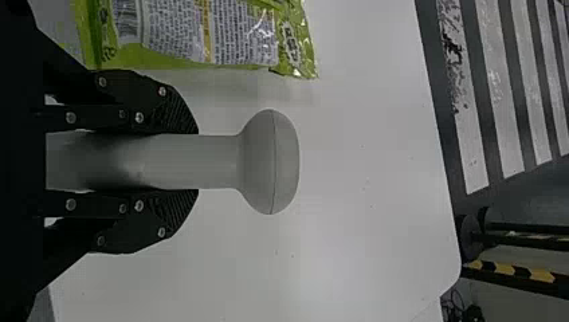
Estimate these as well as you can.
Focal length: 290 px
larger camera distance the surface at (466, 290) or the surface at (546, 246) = surface at (466, 290)
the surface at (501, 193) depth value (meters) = 2.52
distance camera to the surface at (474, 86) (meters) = 2.43
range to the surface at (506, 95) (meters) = 2.81
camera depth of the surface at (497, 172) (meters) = 2.51
